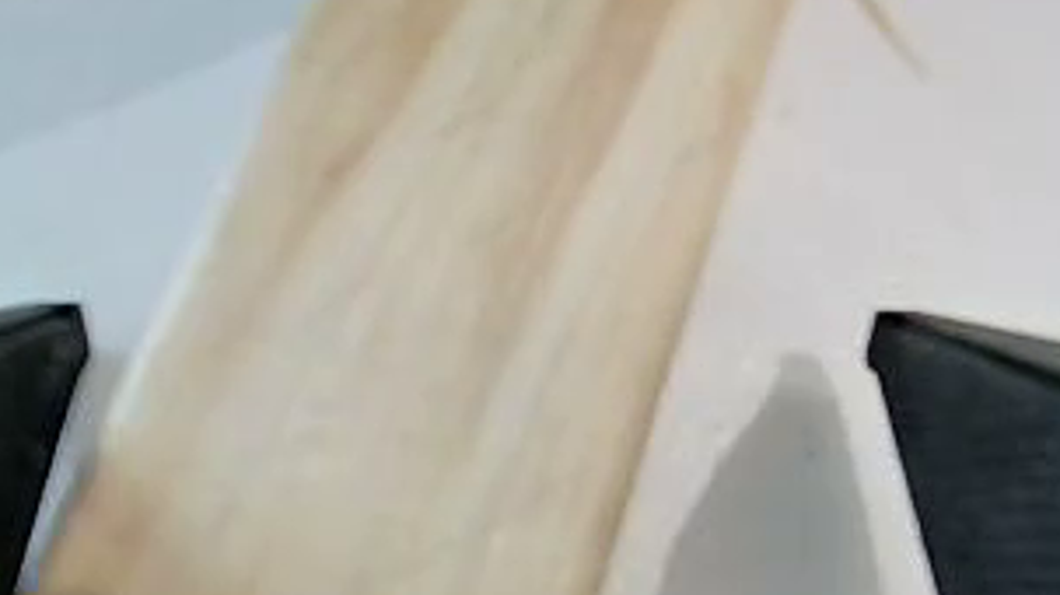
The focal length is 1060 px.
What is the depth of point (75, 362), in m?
0.103
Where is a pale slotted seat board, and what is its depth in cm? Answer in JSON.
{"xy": [327, 572], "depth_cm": 8.4}
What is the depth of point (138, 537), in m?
0.083
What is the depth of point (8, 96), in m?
0.116
